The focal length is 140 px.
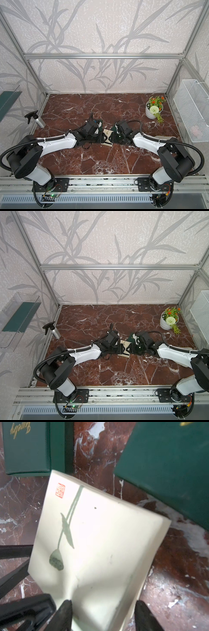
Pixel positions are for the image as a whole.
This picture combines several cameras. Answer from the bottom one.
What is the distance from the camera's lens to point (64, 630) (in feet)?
0.257

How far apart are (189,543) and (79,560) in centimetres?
8.0

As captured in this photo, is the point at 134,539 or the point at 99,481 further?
the point at 99,481

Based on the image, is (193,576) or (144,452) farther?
(193,576)

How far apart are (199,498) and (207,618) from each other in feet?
0.288

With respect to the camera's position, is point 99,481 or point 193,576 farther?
point 99,481

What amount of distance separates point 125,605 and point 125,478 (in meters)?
0.070

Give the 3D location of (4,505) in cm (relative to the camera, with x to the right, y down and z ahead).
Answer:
(-18.1, -3.5, 25.9)

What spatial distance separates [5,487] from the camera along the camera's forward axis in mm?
250

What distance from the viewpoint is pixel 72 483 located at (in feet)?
0.322

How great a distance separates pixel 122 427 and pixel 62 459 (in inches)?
2.45

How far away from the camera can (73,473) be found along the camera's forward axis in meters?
0.160

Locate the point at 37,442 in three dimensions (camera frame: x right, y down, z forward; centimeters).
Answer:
(-6.3, -7.3, 13.2)

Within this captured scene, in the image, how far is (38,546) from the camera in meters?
0.121

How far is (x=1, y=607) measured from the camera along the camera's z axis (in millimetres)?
81

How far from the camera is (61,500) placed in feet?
0.342

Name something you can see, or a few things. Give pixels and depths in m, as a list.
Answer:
- lid (101, 539): 0.086 m

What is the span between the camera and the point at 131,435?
0.276ft
